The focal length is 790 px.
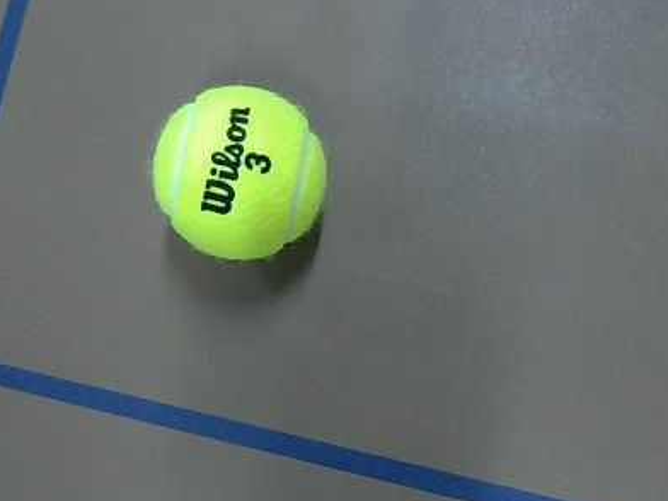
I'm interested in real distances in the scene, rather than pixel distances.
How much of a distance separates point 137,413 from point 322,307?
0.096 meters

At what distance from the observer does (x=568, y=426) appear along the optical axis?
0.323 metres

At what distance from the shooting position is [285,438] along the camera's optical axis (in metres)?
0.339

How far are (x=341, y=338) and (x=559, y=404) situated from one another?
0.317 feet

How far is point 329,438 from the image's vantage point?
0.337m

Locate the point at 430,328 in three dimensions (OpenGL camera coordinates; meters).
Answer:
(0.042, -0.034, -0.337)

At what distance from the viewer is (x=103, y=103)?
372 millimetres

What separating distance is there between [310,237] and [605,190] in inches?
5.06

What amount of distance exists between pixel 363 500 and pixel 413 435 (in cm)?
3.5

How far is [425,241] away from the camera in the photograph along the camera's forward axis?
342 mm

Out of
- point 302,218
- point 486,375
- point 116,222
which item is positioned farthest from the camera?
point 116,222

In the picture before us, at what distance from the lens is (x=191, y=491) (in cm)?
34.2

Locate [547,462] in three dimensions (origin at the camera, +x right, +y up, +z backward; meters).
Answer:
(0.089, -0.089, -0.323)

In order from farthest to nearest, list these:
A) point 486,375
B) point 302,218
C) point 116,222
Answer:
point 116,222
point 486,375
point 302,218

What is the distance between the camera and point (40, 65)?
379 mm

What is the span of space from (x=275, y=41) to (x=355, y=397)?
0.541 ft

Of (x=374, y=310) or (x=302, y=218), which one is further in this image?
(x=374, y=310)

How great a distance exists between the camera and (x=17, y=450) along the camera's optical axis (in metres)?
0.355

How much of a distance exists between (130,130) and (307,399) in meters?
0.148

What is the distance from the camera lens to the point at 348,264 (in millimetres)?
346

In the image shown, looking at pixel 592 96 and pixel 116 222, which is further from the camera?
pixel 116 222

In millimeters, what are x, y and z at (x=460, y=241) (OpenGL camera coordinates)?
(55, 4, -340)
